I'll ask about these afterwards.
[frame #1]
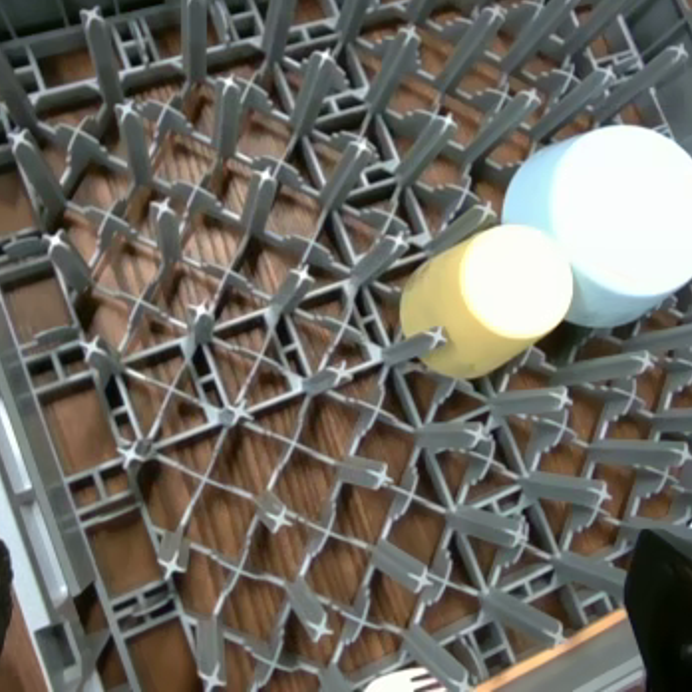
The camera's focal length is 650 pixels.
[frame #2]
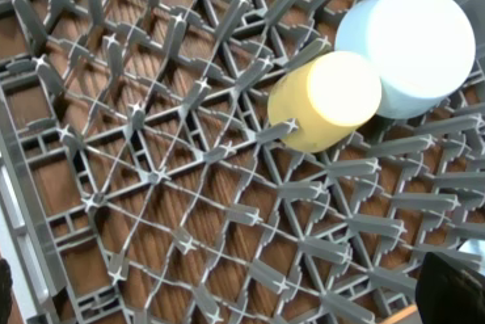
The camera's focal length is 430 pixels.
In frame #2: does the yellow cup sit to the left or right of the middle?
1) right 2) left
1
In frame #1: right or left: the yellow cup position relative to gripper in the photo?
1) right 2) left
1
